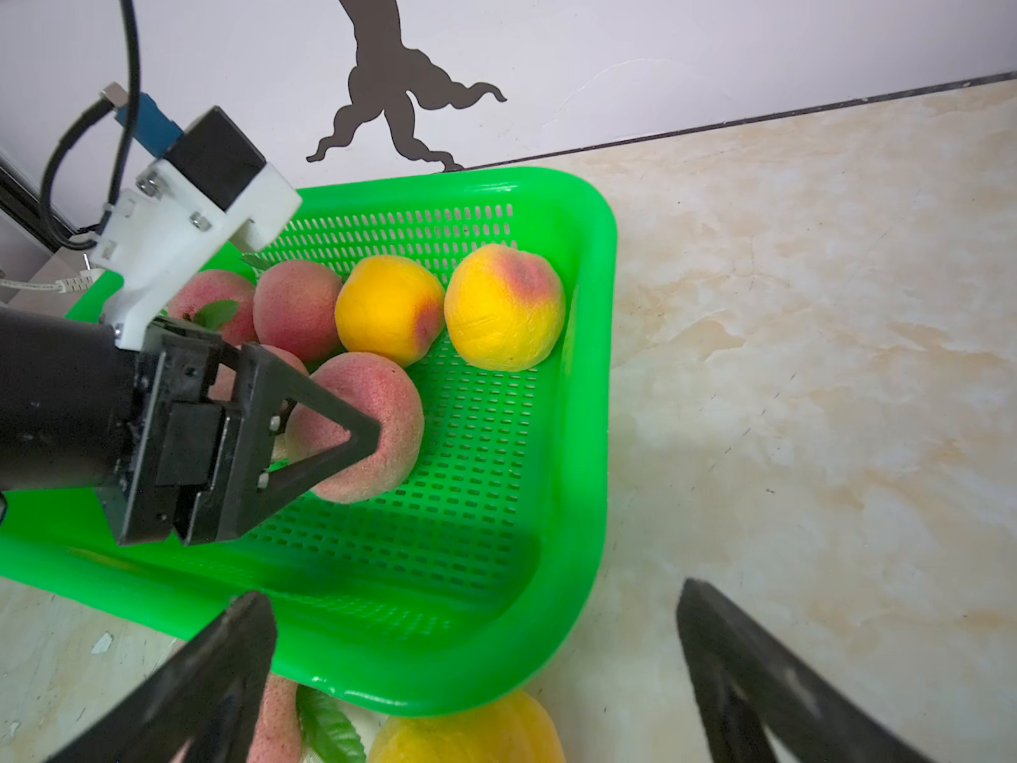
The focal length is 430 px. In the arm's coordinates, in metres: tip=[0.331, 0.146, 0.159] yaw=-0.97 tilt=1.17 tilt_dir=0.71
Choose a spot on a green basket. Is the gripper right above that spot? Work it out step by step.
Green basket: pixel (427, 586)
Spot straight below the gripper: (520, 655)
Offset right in the picture ≈ -0.064 m
Offset up in the picture ≈ 0.044 m
Picture right, in the arm's axes = (cos(yaw), sin(yaw)) = (cos(-0.97), sin(-0.97)) = (0.565, -0.825)
Picture up, in the arm's axes = (-sin(yaw), cos(yaw)) = (0.825, 0.565)
Move = offset right × picture right + offset up × picture up = -0.064 × (0.565, -0.825) + 0.044 × (0.825, 0.565) = (0.000, 0.078) m
Goal = tip + move = (0.331, 0.146) + (0.000, 0.078) = (0.331, 0.224) m
Distance to move = √(0.000² + 0.078²) = 0.078 m
Lined up (within 0.02 m)? 0.078 ≥ 0.02, so no
